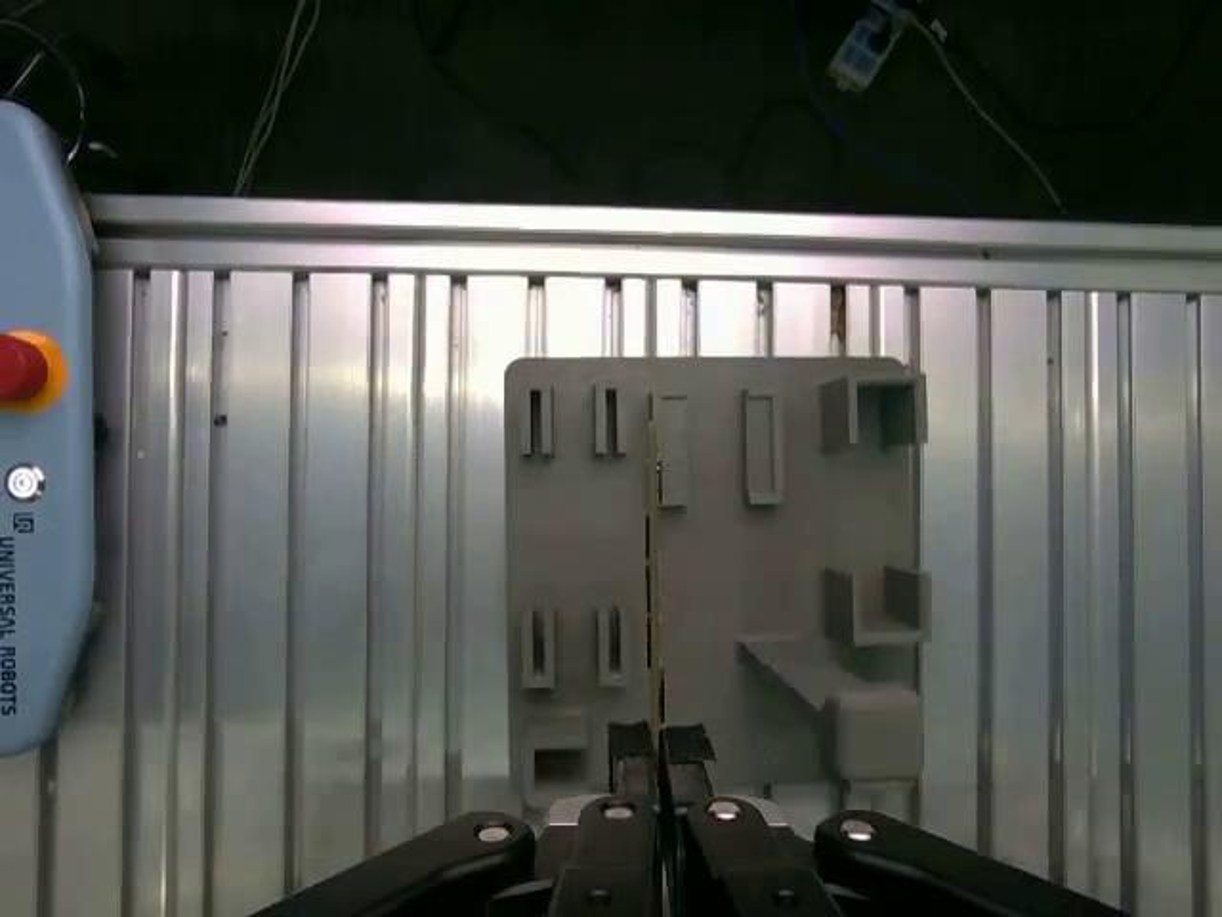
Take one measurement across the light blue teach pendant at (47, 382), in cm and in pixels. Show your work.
Real size ≈ 28.0 cm
Edge pixels: (47, 128), (47, 738)
Apparent size = 738 - 128 = 610 px
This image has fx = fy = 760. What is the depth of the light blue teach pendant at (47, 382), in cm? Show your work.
Depth = focal length · real size / apparent size = 760 · 28.0 / 610 = 34.9 cm
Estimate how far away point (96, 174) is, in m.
1.189
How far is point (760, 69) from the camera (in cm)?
124.0
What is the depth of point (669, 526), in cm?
38.3
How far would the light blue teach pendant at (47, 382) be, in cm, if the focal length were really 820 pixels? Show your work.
Depth = focal length · real size / apparent size = 820 · 28.0 / 610 = 37.6 cm
